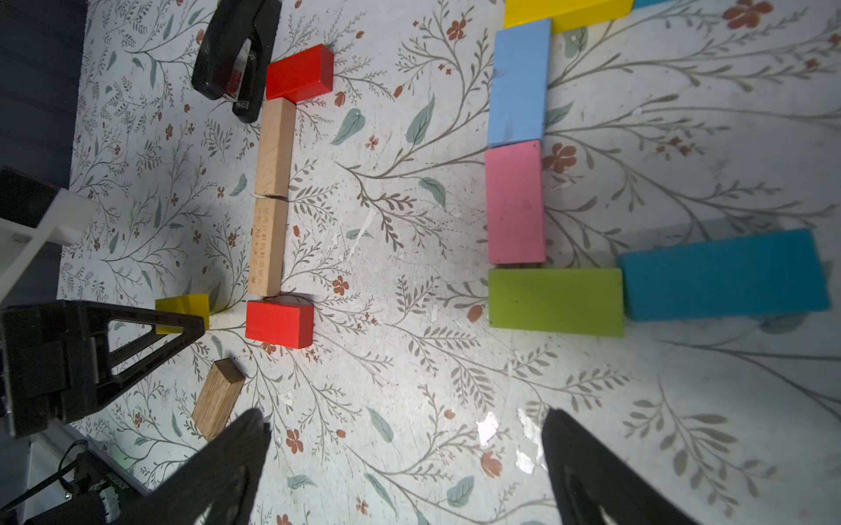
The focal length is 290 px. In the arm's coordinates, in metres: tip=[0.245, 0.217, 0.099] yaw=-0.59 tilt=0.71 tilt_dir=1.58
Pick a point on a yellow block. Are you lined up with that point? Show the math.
Yellow block: at (194, 305)
Going straight down, the gripper lands at: (476, 364)
Offset right in the picture ≈ -0.233 m
Offset up in the picture ≈ 0.029 m
Picture right, in the arm's axes = (cos(yaw), sin(yaw)) = (cos(-0.59), sin(-0.59)) = (0.831, -0.556)
Picture up, in the arm's axes = (-sin(yaw), cos(yaw)) = (0.556, 0.831)
Move = offset right * picture right + offset up * picture up = -0.233 * (0.831, -0.556) + 0.029 * (0.556, 0.831) = (-0.177, 0.154) m
New position = tip + move = (0.245, 0.217) + (-0.177, 0.154) = (0.068, 0.371) m
Length of the move = sqrt((-0.177)^2 + 0.154^2) = 0.235 m
Lined up (within 0.02 m)? 0.235 >= 0.02, so no
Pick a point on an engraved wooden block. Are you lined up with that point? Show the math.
Engraved wooden block: at (226, 379)
Going straight down, the gripper lands at: (476, 364)
Offset right in the picture ≈ -0.211 m
Offset up in the picture ≈ -0.030 m
Picture right, in the arm's axes = (cos(yaw), sin(yaw)) = (cos(-0.59), sin(-0.59)) = (0.831, -0.556)
Picture up, in the arm's axes = (-sin(yaw), cos(yaw)) = (0.556, 0.831)
Move = offset right * picture right + offset up * picture up = -0.211 * (0.831, -0.556) + (-0.030) * (0.556, 0.831) = (-0.192, 0.092) m
New position = tip + move = (0.245, 0.217) + (-0.192, 0.092) = (0.053, 0.309) m
Length of the move = sqrt((-0.192)^2 + 0.092^2) = 0.213 m
Lined up (within 0.02 m)? 0.213 >= 0.02, so no
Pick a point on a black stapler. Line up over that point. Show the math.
Black stapler: at (234, 51)
Going straight down, the gripper lands at: (476, 364)
Offset right in the picture ≈ -0.187 m
Offset up in the picture ≈ 0.226 m
Picture right, in the arm's axes = (cos(yaw), sin(yaw)) = (cos(-0.59), sin(-0.59)) = (0.831, -0.556)
Picture up, in the arm's axes = (-sin(yaw), cos(yaw)) = (0.556, 0.831)
Move = offset right * picture right + offset up * picture up = -0.187 * (0.831, -0.556) + 0.226 * (0.556, 0.831) = (-0.030, 0.292) m
New position = tip + move = (0.245, 0.217) + (-0.030, 0.292) = (0.215, 0.509) m
Length of the move = sqrt((-0.030)^2 + 0.292^2) = 0.294 m
Lined up to begin with (within 0.02 m)? 0.294 >= 0.02, so no
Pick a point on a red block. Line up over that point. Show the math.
Red block: at (299, 77)
Going straight down, the gripper lands at: (476, 364)
Offset right in the picture ≈ -0.130 m
Offset up in the picture ≈ 0.198 m
Picture right, in the arm's axes = (cos(yaw), sin(yaw)) = (cos(-0.59), sin(-0.59)) = (0.831, -0.556)
Picture up, in the arm's axes = (-sin(yaw), cos(yaw)) = (0.556, 0.831)
Move = offset right * picture right + offset up * picture up = -0.130 * (0.831, -0.556) + 0.198 * (0.556, 0.831) = (0.002, 0.237) m
New position = tip + move = (0.245, 0.217) + (0.002, 0.237) = (0.247, 0.454) m
Length of the move = sqrt(0.002^2 + 0.237^2) = 0.237 m
Lined up to begin with (within 0.02 m)? 0.237 >= 0.02, so no
